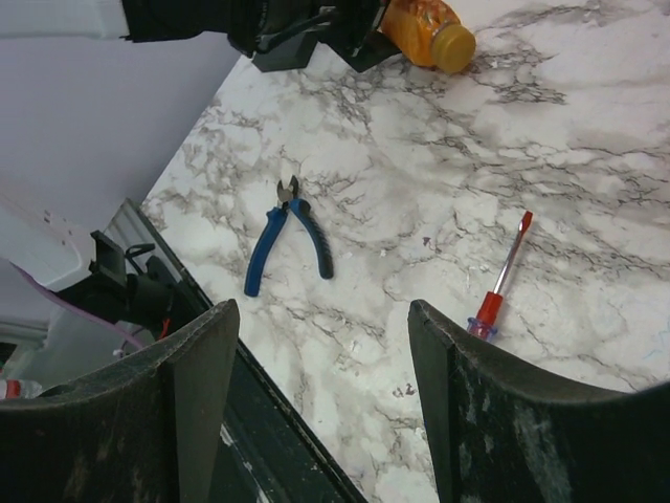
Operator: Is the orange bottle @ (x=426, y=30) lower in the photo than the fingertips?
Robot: No.
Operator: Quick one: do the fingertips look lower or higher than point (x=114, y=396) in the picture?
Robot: In the picture, the fingertips appear higher than point (x=114, y=396).
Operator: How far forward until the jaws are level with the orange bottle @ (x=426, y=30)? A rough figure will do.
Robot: 0.33 metres.
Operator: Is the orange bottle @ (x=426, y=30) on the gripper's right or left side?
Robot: The orange bottle @ (x=426, y=30)? right.
